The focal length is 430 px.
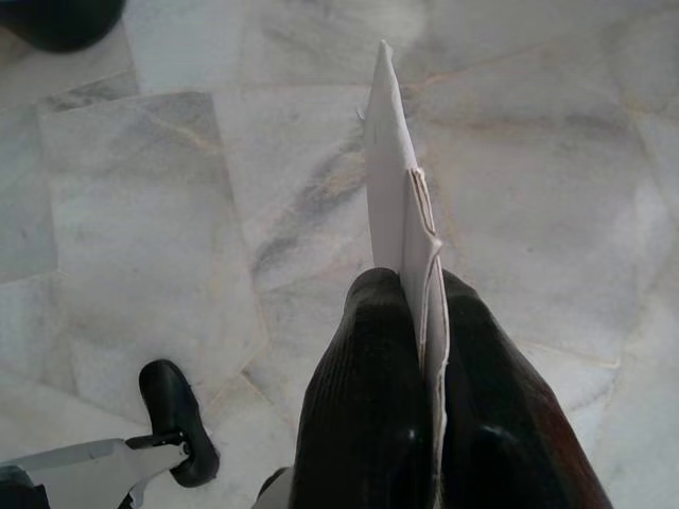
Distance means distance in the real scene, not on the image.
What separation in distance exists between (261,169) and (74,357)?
17.23 inches

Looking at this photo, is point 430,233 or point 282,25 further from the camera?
point 282,25

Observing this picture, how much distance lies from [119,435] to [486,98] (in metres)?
0.798

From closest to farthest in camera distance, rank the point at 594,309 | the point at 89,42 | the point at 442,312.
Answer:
the point at 442,312 → the point at 594,309 → the point at 89,42

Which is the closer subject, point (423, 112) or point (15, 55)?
point (423, 112)

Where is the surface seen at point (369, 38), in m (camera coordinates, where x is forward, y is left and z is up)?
(0.717, -0.055, 0.362)

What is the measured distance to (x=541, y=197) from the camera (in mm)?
662

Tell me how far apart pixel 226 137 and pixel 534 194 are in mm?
509

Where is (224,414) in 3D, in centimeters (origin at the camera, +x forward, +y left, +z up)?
(66.3, 17.5, -25.1)

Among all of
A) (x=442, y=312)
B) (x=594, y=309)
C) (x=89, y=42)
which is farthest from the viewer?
(x=89, y=42)

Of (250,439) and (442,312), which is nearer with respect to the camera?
(442,312)

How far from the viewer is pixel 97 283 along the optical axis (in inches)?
28.08

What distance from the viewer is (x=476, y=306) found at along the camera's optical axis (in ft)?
0.222

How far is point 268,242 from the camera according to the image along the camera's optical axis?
0.690 meters

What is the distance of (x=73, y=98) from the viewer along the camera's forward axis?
0.777 m

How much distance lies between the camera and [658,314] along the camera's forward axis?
0.631 metres

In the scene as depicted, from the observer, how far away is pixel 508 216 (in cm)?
66.1

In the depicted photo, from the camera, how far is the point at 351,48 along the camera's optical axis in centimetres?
71.9

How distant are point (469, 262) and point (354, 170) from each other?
0.232 m

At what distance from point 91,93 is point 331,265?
0.544 metres

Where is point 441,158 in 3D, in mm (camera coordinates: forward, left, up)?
(679, -167, 150)

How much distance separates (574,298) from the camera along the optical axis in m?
0.640

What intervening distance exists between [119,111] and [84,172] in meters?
0.123
